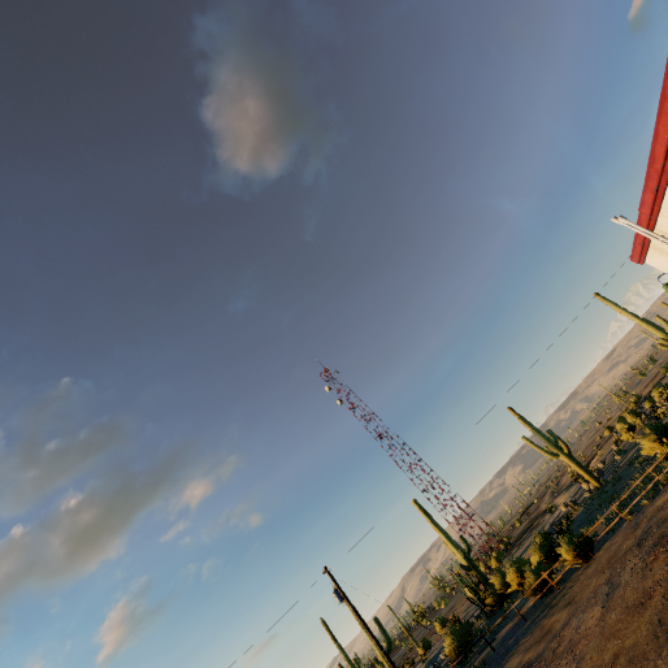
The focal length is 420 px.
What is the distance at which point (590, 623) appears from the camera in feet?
42.6

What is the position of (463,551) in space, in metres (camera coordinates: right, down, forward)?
(10.36, 16.62, 32.87)

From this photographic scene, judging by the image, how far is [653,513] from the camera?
16249mm

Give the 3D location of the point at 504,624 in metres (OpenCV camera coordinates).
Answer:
(10.51, 17.20, 25.55)

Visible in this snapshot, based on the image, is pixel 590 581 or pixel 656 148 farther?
pixel 590 581

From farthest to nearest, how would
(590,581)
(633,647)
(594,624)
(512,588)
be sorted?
(512,588) → (590,581) → (594,624) → (633,647)

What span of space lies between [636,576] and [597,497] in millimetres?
24860

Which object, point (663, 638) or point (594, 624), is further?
point (594, 624)

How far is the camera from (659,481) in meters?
19.8

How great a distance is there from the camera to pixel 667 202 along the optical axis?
5621 mm

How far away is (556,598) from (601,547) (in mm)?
3188

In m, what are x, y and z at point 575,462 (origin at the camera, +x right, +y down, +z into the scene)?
(20.99, 10.74, 35.13)

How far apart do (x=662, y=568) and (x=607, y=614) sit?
2264 millimetres

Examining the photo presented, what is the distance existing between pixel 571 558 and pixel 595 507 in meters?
12.5

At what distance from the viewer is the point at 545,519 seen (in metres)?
68.6

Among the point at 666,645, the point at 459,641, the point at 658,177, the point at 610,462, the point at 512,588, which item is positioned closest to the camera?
the point at 658,177

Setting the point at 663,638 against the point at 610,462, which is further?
the point at 610,462

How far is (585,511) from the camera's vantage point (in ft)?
101

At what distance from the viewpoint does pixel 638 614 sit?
10.6m

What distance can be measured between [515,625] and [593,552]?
20.6 ft

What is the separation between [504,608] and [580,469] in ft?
44.6

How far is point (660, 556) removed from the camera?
11866mm

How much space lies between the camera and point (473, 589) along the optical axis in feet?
106
